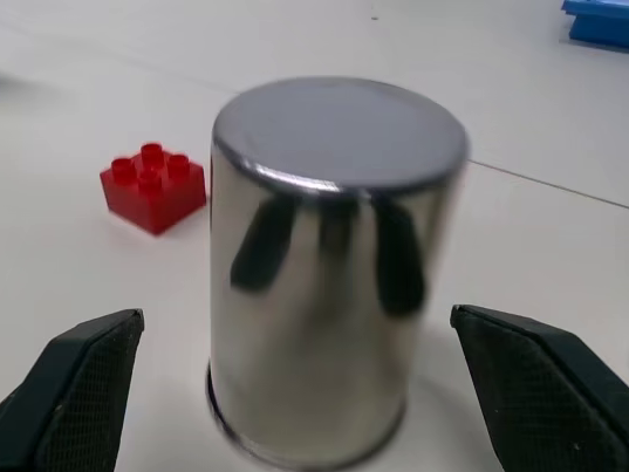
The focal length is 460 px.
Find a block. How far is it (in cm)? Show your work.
Pixel: (154, 187)
Edge pixels: (112, 212), (191, 161)
Apparent size = sqrt((191 - 112)**2 + (212 - 161)**2) = 94 px
Actual size ~ 4.3 cm
Depth = focal length * actual size / apparent size = 460 * 4.3 / 94 = 21.0 cm
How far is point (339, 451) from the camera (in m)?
0.119
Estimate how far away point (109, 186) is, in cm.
20.1
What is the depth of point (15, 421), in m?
0.060
